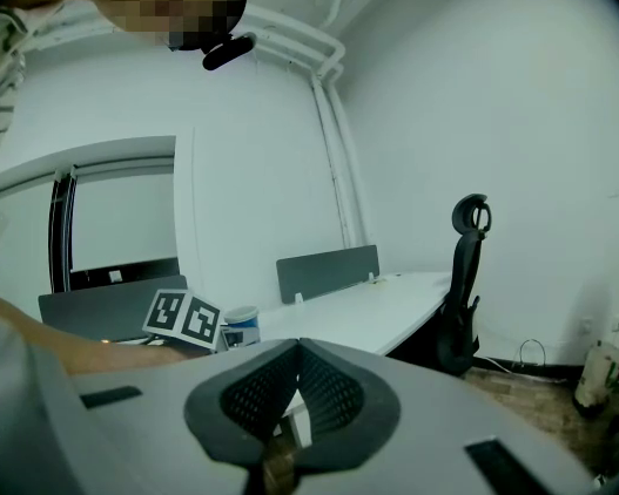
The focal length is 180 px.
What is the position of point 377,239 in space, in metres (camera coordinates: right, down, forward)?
(0.558, -0.064, 1.416)

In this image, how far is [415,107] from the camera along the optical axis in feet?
3.423

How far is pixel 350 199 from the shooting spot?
4.499 feet

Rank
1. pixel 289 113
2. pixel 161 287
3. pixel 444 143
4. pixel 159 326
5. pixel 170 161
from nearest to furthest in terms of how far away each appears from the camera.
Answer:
pixel 159 326 → pixel 161 287 → pixel 170 161 → pixel 444 143 → pixel 289 113

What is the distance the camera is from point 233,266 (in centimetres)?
87.3

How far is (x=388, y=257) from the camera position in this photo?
4.461 feet

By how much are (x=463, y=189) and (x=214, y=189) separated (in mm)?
1501

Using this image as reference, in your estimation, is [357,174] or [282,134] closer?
[282,134]

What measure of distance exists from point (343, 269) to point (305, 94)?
5.227ft

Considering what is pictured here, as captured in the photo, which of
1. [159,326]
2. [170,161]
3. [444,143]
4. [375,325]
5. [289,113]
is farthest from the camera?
[289,113]

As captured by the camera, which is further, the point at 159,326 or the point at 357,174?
the point at 357,174

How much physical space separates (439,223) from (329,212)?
77.8 cm

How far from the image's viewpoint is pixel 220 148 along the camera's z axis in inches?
35.51

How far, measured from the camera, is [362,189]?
4.631 feet

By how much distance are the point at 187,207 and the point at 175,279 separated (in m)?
0.370

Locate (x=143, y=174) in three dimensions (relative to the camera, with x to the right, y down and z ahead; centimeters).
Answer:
(-99.3, -45.6, 79.0)

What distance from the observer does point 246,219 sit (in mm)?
944

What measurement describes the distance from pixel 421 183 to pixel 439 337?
3.287 ft

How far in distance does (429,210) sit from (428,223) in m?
0.090

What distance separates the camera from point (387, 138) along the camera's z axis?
4.128 ft

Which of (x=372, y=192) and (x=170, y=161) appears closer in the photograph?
(x=170, y=161)

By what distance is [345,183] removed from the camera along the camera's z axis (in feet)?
4.484

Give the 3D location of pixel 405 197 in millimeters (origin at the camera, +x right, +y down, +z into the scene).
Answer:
(714, -372, 1219)
